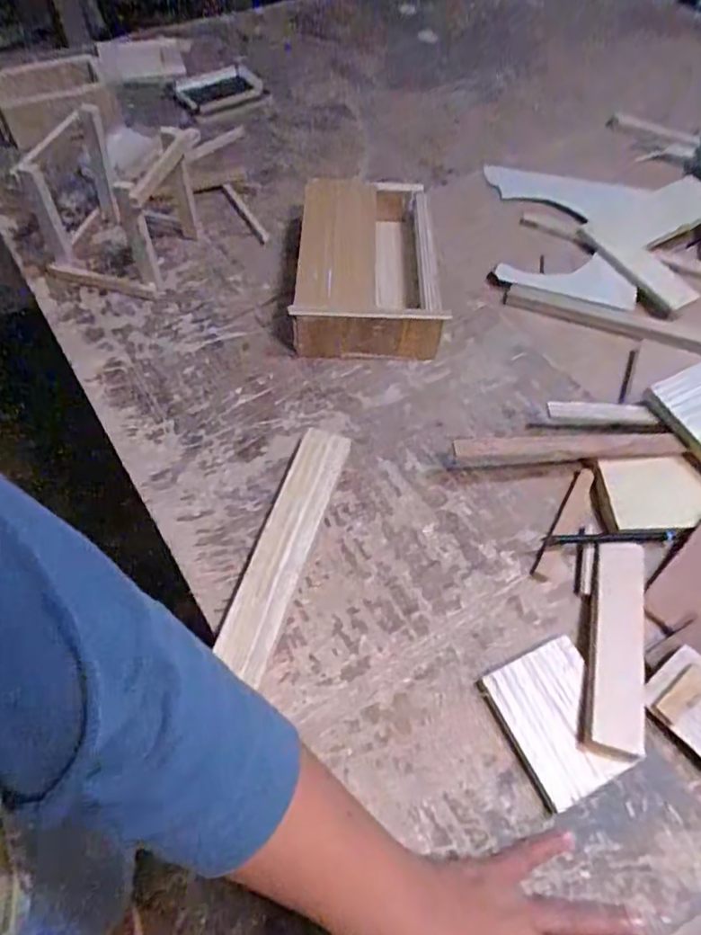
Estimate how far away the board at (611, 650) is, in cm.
45.1
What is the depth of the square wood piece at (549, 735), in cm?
43.5
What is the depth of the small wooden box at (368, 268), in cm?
65.1
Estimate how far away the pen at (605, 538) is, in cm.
50.7
